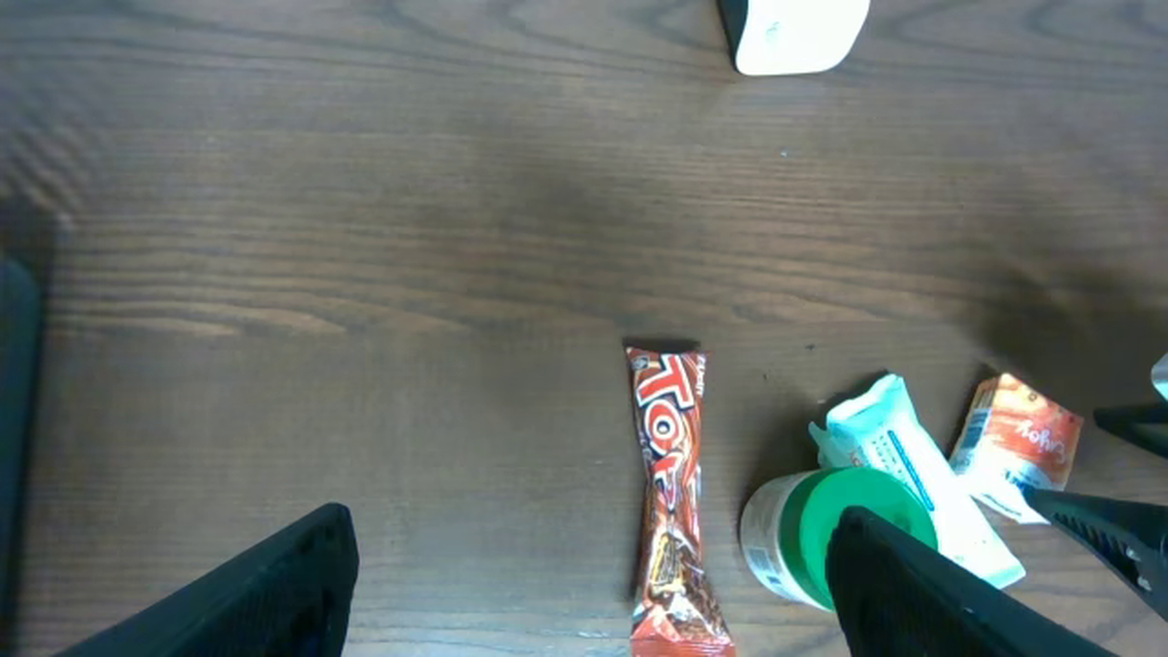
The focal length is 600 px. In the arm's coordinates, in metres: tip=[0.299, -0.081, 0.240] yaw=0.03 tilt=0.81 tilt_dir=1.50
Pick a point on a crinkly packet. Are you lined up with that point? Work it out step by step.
Crinkly packet: pixel (679, 626)
Spot straight below the gripper: (535, 540)
Offset right in the image ≈ 0.072 m
Offset up in the image ≈ -0.039 m
Image right, in the arm's axes = (cos(yaw), sin(yaw)) = (cos(0.03), sin(0.03)) = (1.000, 0.030)
Image up, in the arm's axes = (-sin(yaw), cos(yaw)) = (-0.030, 1.000)
Move = offset right × image right + offset up × image up = 0.072 × (1.000, 0.030) + (-0.039) × (-0.030, 1.000) = (0.073, -0.037) m
New position = tip + move = (0.299, -0.081) + (0.073, -0.037) = (0.372, -0.118) m
Length of the move = √(0.073² + (-0.037)²) = 0.082 m
Lined up (within 0.02 m)? 0.082 ≥ 0.02, so no
